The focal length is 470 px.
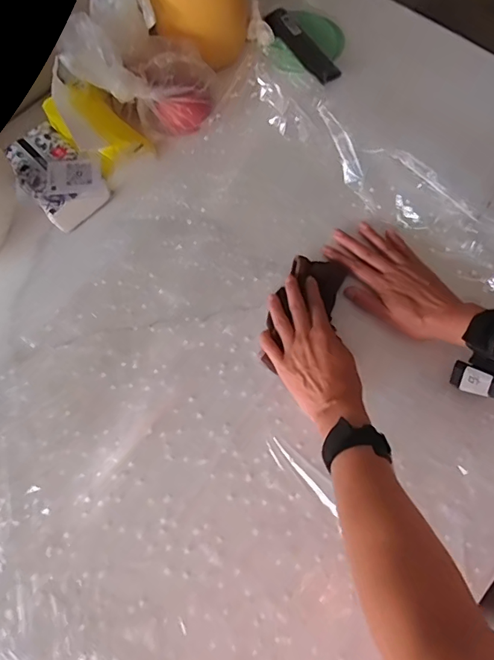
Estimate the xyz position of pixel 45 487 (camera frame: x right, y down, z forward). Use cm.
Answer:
(-23.0, 18.0, 53.0)

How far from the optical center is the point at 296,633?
0.483m

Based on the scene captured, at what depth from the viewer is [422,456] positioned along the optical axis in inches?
21.51

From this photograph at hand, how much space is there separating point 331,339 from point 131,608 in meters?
0.367

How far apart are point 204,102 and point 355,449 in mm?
519

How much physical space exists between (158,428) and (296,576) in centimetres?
22.6

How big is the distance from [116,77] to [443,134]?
1.555 ft

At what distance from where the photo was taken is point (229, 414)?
56.6 centimetres

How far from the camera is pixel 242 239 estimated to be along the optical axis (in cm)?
61.9

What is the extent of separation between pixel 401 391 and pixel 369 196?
26.3 cm

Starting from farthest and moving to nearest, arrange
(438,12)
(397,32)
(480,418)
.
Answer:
(438,12) → (397,32) → (480,418)

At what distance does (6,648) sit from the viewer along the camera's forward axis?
0.490m

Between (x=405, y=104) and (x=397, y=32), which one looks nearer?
(x=405, y=104)

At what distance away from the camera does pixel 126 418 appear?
562 millimetres

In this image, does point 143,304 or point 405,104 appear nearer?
point 143,304

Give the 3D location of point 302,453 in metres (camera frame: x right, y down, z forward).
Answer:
(0.065, 0.146, 0.548)

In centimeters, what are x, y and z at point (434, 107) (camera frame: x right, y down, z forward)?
(27.5, -32.6, 68.2)

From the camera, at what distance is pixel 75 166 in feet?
2.081

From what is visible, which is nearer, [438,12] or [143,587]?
[143,587]

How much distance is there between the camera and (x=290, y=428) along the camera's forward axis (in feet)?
1.828

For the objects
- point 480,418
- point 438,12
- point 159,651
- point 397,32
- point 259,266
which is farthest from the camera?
point 438,12

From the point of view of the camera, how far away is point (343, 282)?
0.614 meters

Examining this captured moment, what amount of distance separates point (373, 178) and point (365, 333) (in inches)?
8.28
